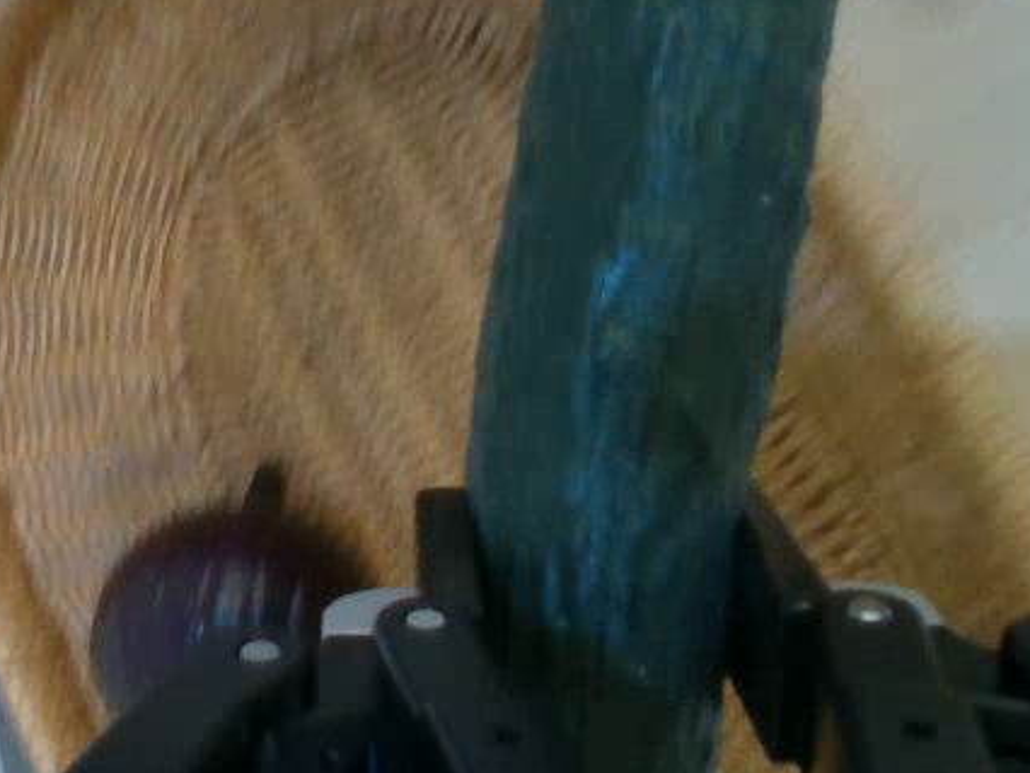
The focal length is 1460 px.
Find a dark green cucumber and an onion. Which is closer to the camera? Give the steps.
Dark green cucumber: at (654, 218), depth ≈ 15.0 cm
Onion: at (218, 571), depth ≈ 37.3 cm
Depths: 15.0 < 37.3
Closer: dark green cucumber
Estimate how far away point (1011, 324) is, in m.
0.355
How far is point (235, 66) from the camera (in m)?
0.423
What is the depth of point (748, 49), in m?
0.148
